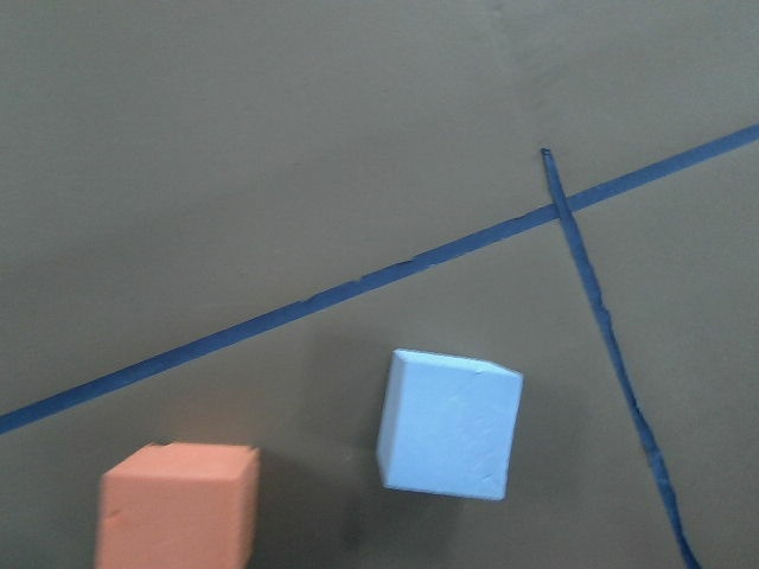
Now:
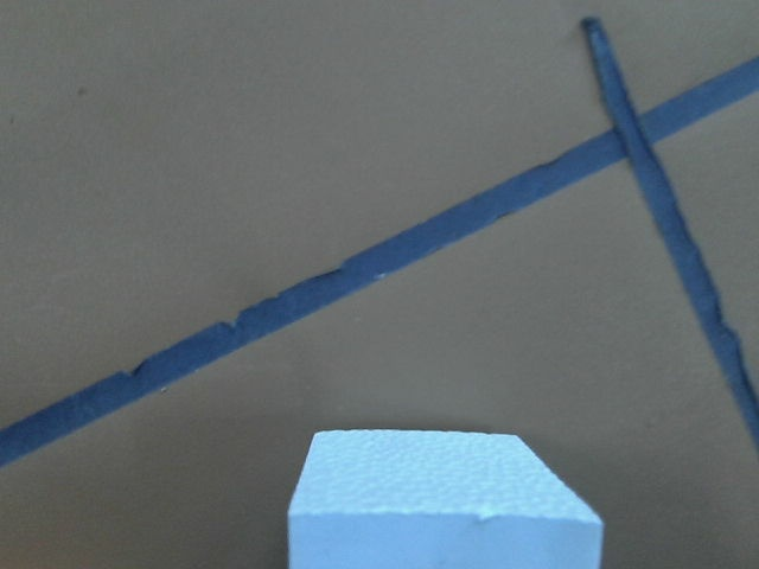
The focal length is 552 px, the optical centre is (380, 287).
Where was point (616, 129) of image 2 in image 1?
[554, 203]
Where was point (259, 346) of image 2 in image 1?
[369, 294]
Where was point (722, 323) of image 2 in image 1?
[602, 305]
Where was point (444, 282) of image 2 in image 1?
[462, 271]
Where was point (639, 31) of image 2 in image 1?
[570, 156]
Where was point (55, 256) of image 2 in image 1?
[276, 241]
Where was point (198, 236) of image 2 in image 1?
[345, 238]
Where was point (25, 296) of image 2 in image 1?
[260, 259]
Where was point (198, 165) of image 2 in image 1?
[348, 203]
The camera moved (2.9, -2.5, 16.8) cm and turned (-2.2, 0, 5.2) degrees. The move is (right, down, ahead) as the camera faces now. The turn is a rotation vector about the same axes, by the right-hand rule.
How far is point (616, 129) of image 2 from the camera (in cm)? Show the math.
In image 1: (554, 203)
Lens distortion: small
Corrected for the turn = (554, 203) rotated by (2.2, 0, -5.2) degrees = (546, 166)
Shift in x = 546 − 616 = -70 px
Pixels from centre = 546 − 380 = 166 px
Depth = (focal length × move right − pixels from centre × move ahead) ÷ shift = (552 × 2.9 − 166 × 16.8) ÷ (-70) = (1600.8 − 2788.8) ÷ (-70) = -1188 ÷ (-70) = 17.0 cm
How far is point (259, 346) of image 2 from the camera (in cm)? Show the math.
In image 1: (369, 294)
Lens distortion: small
Corrected for the turn = (369, 294) rotated by (2.2, 0, -5.2) degrees = (369, 274)
Shift in x = 369 − 259 = 110 px
Pixels from centre = 369 − 380 = -11 px
Depth = (focal length × move right − pixels from centre × move ahead) ÷ shift = (552 × 2.9 − (-11) × 16.8) ÷ 110 = (1600.8 − (-184.8)) ÷ 110 = 1785.6 ÷ 110 = 16.2 cm
